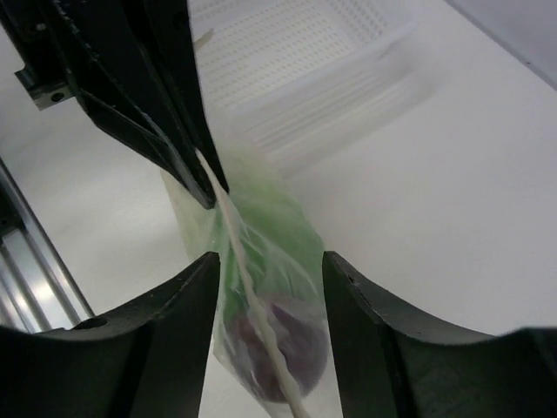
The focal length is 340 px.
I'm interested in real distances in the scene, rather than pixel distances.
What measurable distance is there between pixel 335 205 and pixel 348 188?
3.1cm

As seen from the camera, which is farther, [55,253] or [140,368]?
[55,253]

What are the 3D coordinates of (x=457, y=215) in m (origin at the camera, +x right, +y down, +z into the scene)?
(0.232, 0.005, 0.440)

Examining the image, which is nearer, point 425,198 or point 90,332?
point 90,332

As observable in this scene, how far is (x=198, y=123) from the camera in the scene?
0.503 ft

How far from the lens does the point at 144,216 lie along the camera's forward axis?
0.432 metres

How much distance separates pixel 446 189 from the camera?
0.452 meters

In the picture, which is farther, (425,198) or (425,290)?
(425,198)

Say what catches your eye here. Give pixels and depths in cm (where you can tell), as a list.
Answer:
- table (452, 192): 45.1 cm
- dark red round fruit (283, 344)
- clear perforated tray (348, 52)

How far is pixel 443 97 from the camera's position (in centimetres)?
50.1

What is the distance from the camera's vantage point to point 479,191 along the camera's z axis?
0.452m

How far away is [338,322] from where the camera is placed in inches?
4.28

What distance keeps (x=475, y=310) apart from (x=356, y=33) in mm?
418

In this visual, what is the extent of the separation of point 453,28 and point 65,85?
0.595m

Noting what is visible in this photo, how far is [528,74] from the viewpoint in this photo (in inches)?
20.43

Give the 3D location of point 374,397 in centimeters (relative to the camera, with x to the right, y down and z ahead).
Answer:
(2.0, 3.8, 6.9)

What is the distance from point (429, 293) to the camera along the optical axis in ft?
1.334

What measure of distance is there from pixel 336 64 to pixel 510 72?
323 millimetres
